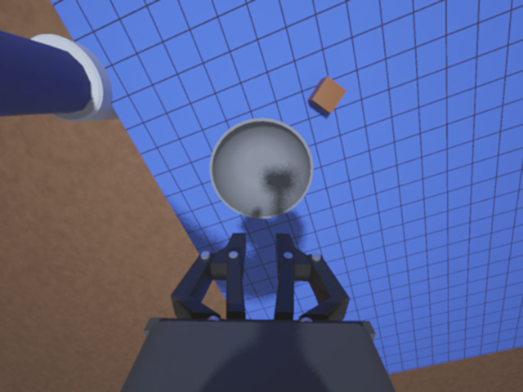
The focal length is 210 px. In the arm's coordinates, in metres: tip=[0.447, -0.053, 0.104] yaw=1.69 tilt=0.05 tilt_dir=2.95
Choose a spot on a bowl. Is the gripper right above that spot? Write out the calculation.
Bowl: pixel (261, 168)
Going straight down, the gripper lands at: (260, 169)
Gap right in the picture ≈ 0.002 m
Gap up in the picture ≈ 0.001 m
Picture right, in the arm's axes = (cos(yaw), sin(yaw)) = (cos(1.69), sin(1.69)) = (-0.119, 0.993)
Picture up, in the arm's axes = (-sin(yaw), cos(yaw)) = (-0.993, -0.119)
Move = gap right × picture right + gap up × picture up = 0.002 × (-0.119, 0.993) + 0.001 × (-0.993, -0.119) = (-0.001, 0.002) m
Target = tip + move = (0.447, -0.053) + (-0.001, 0.002) = (0.446, -0.051) m
Distance to move = √((-0.001)² + 0.002²) = 0.002 m
Lined up (within 0.02 m)? 0.002 < 0.02, so yes
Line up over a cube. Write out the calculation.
Cube: pixel (327, 95)
Going straight down, the gripper lands at: (260, 169)
Gap right in the picture ≈ 0.077 m
Gap up in the picture ≈ 0.096 m
Picture right, in the arm's axes = (cos(yaw), sin(yaw)) = (cos(1.69), sin(1.69)) = (-0.119, 0.993)
Picture up, in the arm's axes = (-sin(yaw), cos(yaw)) = (-0.993, -0.119)
Move = gap right × picture right + gap up × picture up = 0.077 × (-0.119, 0.993) + 0.096 × (-0.993, -0.119) = (-0.104, 0.065) m
Target = tip + move = (0.447, -0.053) + (-0.104, 0.065) = (0.343, 0.012) m
Distance to move = √((-0.104)² + 0.065²) = 0.123 m
Already lined up (within 0.02 m)? 0.123 ≥ 0.02, so no
